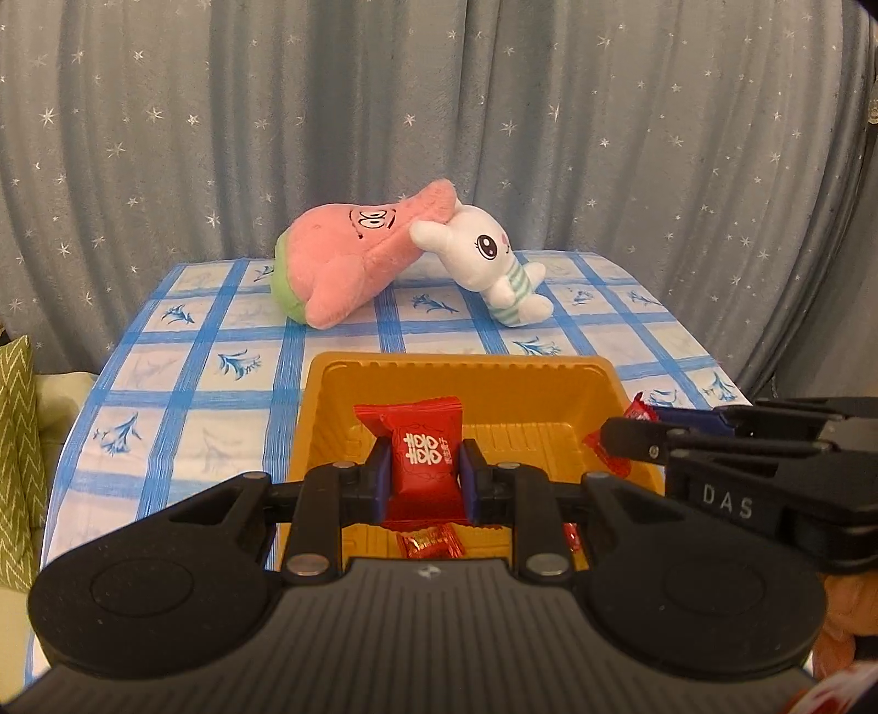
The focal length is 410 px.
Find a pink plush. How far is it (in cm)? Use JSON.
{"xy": [345, 251], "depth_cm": 43.0}
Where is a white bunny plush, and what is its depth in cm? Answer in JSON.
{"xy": [473, 249], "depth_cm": 42.7}
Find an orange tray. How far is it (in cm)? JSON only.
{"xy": [528, 410], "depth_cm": 37.1}
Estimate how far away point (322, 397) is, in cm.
31.5
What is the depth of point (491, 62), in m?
0.52
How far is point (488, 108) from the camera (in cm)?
58.3
